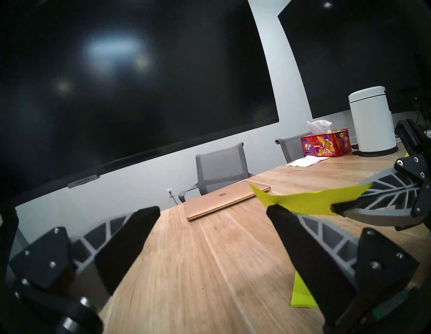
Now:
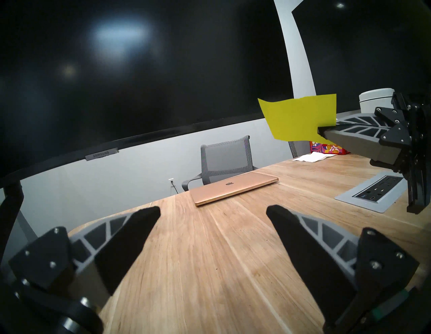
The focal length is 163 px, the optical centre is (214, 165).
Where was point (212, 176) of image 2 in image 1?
[209, 184]
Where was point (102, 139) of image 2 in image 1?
[82, 166]
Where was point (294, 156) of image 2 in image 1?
[287, 161]
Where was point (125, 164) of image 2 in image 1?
[123, 176]
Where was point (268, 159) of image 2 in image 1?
[266, 163]
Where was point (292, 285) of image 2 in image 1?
[274, 304]
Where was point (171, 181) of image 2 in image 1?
[169, 192]
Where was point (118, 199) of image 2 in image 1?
[117, 212]
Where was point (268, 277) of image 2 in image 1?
[252, 296]
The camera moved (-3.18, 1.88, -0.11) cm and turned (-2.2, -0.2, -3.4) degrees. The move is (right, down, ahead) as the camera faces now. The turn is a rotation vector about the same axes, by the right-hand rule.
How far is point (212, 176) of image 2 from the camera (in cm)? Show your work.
Match in image 1: (209, 184)
Lens distortion: small
With the camera's turn undone = (209, 184) rotated by (2.2, 0.2, 3.4) degrees = (209, 177)
Parallax in x = 209 - 212 = -3 px, too small to triangulate
Depth by eye ≈ 142.4 cm
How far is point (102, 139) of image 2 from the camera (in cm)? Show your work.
Match in image 1: (82, 166)
Lens distortion: too large to triangulate
Depth by eye ≈ 21.7 cm
